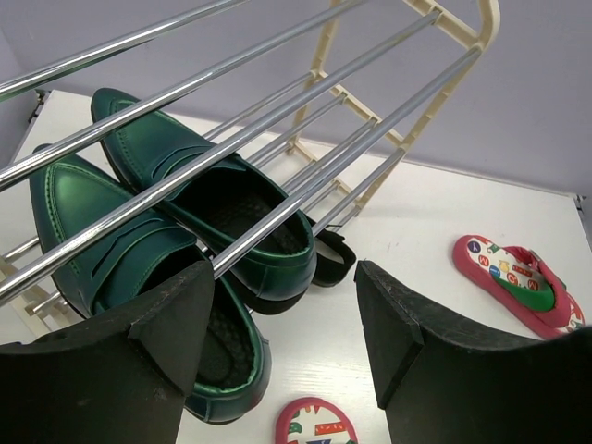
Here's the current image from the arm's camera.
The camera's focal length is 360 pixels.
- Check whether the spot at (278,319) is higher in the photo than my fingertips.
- No.
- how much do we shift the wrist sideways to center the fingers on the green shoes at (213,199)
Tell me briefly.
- Around 7.1 cm to the left.
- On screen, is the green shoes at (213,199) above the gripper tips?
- Yes.
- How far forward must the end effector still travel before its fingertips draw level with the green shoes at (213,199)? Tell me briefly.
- About 14.7 cm.
